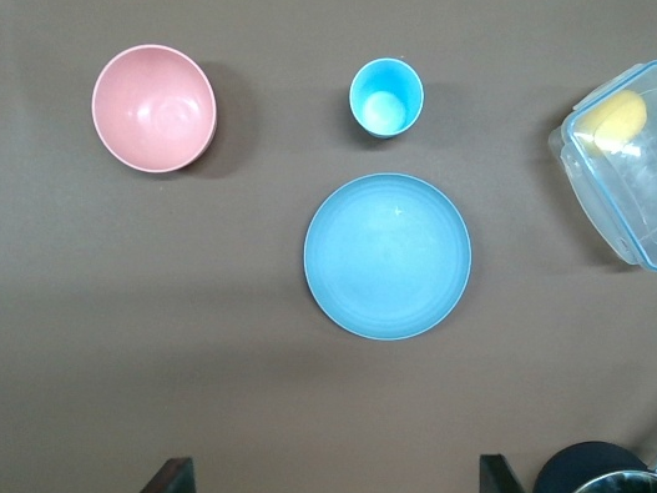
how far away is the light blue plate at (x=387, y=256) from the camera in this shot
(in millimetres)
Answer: I'd estimate 600 millimetres.
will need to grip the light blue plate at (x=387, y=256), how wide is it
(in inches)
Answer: roughly 8.1 inches
